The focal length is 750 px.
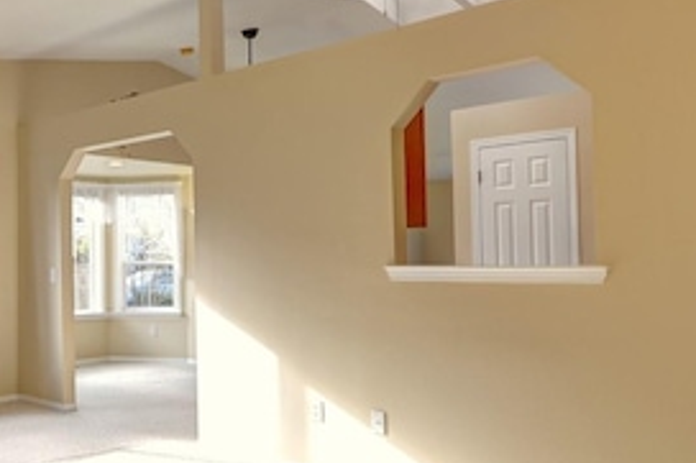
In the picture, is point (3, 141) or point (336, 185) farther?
point (3, 141)

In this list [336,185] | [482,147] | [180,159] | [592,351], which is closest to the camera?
[592,351]

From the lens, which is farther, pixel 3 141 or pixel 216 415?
pixel 3 141

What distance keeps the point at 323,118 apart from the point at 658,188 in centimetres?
162

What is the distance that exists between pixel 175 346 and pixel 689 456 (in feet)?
21.9

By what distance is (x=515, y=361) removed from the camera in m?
3.57

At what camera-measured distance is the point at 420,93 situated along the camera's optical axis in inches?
151

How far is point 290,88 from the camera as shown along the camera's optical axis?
4270mm

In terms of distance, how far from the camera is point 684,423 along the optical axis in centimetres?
322

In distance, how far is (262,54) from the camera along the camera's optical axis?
7.00m

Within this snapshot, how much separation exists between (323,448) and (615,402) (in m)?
1.51

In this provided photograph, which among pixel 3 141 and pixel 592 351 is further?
pixel 3 141

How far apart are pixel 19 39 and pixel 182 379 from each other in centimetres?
387

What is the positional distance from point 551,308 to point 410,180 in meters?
2.54

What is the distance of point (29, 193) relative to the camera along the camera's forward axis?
19.7 feet

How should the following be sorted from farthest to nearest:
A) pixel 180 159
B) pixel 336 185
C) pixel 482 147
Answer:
pixel 180 159 → pixel 482 147 → pixel 336 185

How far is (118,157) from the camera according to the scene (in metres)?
7.06

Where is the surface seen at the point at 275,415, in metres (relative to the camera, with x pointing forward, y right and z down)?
(4.36, -0.44, 1.07)

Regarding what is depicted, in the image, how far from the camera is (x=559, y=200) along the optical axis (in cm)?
512

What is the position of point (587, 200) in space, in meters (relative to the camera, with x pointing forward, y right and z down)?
(5.06, 1.36, -0.18)

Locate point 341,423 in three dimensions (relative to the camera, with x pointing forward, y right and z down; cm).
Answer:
(411, -7, 103)

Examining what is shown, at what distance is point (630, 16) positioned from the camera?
3.33 meters

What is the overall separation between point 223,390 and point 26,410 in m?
2.17
